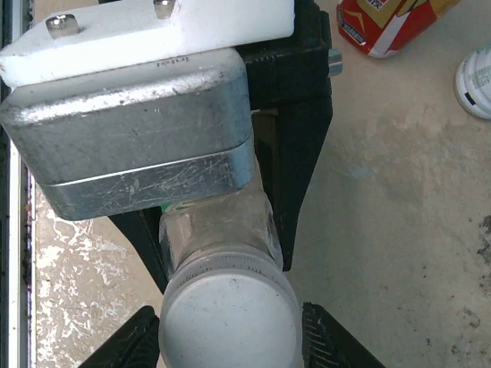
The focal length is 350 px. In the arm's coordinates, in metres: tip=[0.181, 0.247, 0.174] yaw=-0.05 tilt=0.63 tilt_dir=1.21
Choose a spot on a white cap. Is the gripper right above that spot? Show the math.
White cap: at (231, 329)
Where the gripper would land: (230, 322)
Offset right in the image ≈ -0.001 m
Offset up in the image ≈ 0.000 m
Image right, in the arm's axes = (cos(yaw), sin(yaw)) = (cos(-0.05), sin(-0.05)) = (0.999, -0.050)
Image up, in the arm's axes = (-sin(yaw), cos(yaw)) = (0.050, 0.999)
Move = offset right × image right + offset up × image up = -0.001 × (0.999, -0.050) + 0.000 × (0.050, 0.999) = (-0.001, 0.000) m
Target = tip + move = (0.181, 0.247) + (-0.001, 0.000) = (0.180, 0.247) m
Length of the move = √((-0.001)² + 0.000²) = 0.001 m
Lined up (within 0.02 m)? 0.001 < 0.02, so yes
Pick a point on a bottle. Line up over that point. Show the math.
Bottle: at (481, 81)
Where the gripper would land: (230, 322)
Offset right in the image ≈ 0.251 m
Offset up in the image ≈ 0.155 m
Image right, in the arm's axes = (cos(yaw), sin(yaw)) = (cos(-0.05), sin(-0.05)) = (0.999, -0.050)
Image up, in the arm's axes = (-sin(yaw), cos(yaw)) = (0.050, 0.999)
Move = offset right × image right + offset up × image up = 0.251 × (0.999, -0.050) + 0.155 × (0.050, 0.999) = (0.258, 0.142) m
Target = tip + move = (0.181, 0.247) + (0.258, 0.142) = (0.439, 0.389) m
Length of the move = √(0.258² + 0.142²) = 0.294 m
Already lined up (within 0.02 m)? 0.294 ≥ 0.02, so no
